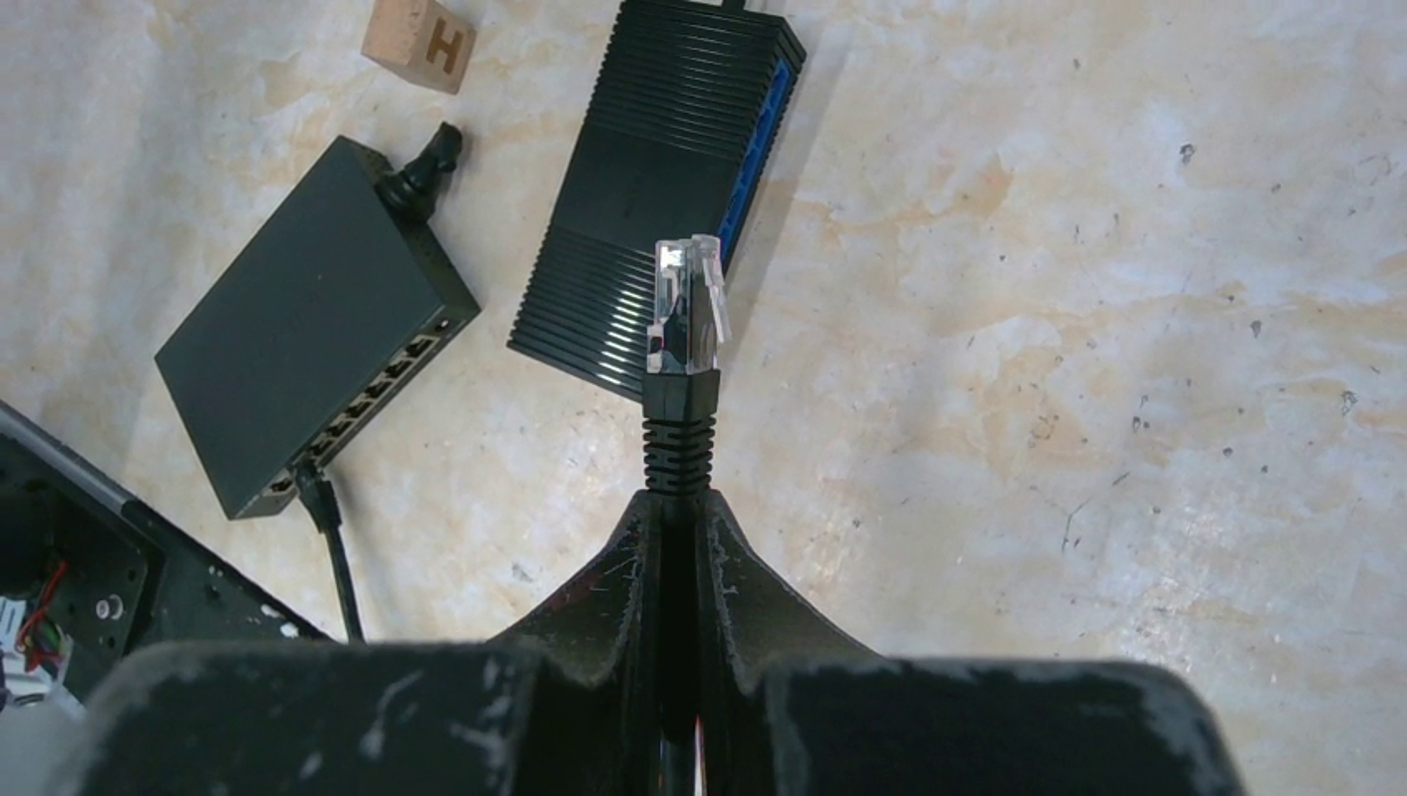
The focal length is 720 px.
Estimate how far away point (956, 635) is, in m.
0.236
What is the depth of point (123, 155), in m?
0.417
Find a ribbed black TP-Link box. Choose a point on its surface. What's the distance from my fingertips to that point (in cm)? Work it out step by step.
Where the fingertips would meet: at (684, 502), depth ~ 14.9 cm
Ribbed black TP-Link box: at (701, 67), depth ~ 24.9 cm
Ahead = object depth - fingertip depth = 24.9 - 14.9 = 10.0 cm
Right of the fingertips ~ 0.3 cm
Down from the fingertips ~ -13.8 cm
Total distance = sqrt(ahead**2 + right**2 + down**2) = sqrt(10.0**2 + 0.3**2 + (-13.8)**2) = 17.0 cm
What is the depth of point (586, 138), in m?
0.266
